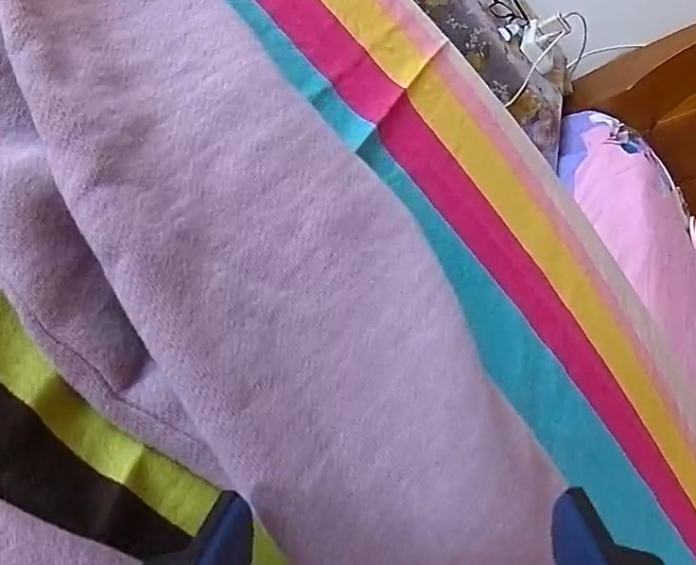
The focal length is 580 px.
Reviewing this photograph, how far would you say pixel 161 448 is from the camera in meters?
0.137

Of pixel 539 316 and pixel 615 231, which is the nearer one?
pixel 539 316

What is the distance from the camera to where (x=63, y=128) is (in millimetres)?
131

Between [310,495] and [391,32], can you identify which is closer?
[310,495]

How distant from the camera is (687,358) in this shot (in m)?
0.882

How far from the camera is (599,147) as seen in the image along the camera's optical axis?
1.106 metres

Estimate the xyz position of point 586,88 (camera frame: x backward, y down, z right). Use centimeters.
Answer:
(-130.5, -49.5, 57.1)

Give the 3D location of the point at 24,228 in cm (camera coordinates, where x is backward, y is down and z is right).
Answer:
(-12.6, -1.5, -7.8)

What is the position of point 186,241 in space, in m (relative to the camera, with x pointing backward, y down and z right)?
(-0.142, -0.011, -0.040)

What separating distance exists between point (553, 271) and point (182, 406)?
0.247 metres

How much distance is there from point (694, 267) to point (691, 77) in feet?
1.498

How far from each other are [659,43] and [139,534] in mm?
1486

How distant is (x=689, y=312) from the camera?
3.277 feet

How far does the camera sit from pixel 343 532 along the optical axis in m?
0.146

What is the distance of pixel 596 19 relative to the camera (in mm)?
1248

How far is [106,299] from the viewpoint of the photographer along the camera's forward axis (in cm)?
13.6

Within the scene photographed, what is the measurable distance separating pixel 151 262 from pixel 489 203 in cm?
20.2

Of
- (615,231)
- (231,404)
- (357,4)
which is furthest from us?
(615,231)

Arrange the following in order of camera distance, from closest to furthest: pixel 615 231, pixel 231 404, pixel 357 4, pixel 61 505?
pixel 61 505 < pixel 231 404 < pixel 357 4 < pixel 615 231

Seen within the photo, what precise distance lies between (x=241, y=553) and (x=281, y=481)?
3.9 centimetres

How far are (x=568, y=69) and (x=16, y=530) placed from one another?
146.4cm

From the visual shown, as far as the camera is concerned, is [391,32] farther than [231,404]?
Yes

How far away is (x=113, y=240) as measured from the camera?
0.131 meters
